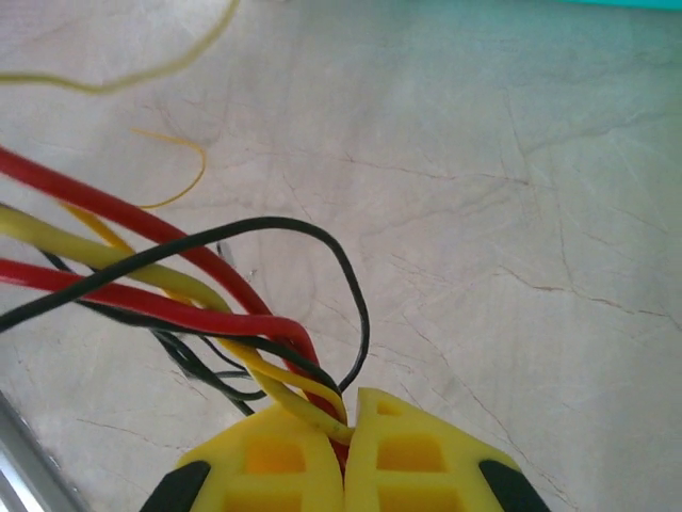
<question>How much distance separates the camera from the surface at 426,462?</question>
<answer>It's about 71 mm away.</answer>
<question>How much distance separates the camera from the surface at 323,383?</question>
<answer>It's about 78 mm away.</answer>
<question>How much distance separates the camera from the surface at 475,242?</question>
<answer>It's about 207 mm away.</answer>
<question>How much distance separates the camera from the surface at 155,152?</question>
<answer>It's about 308 mm away.</answer>
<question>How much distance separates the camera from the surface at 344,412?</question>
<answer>It's about 81 mm away.</answer>
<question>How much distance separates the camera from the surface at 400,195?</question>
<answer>It's about 229 mm away.</answer>
